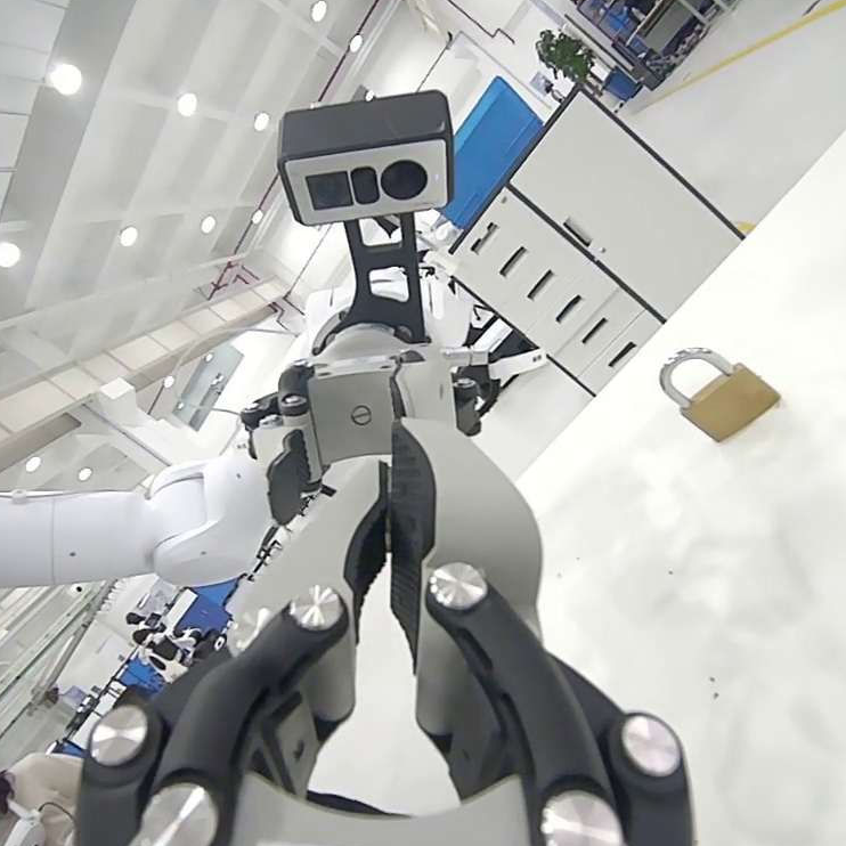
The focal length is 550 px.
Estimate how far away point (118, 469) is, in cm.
587.2
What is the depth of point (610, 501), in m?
0.407
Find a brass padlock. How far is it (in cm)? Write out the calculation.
Position in the image: (737, 395)
Edges: (690, 420), (736, 365)
Apparent span = √((736 - 690)² + (420 - 365)²) = 72 px
Real span ≈ 4.0 cm
Depth = focal length × real span / apparent span = 550 × 4.0 / 72 = 30.6 cm
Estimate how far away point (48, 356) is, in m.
5.257
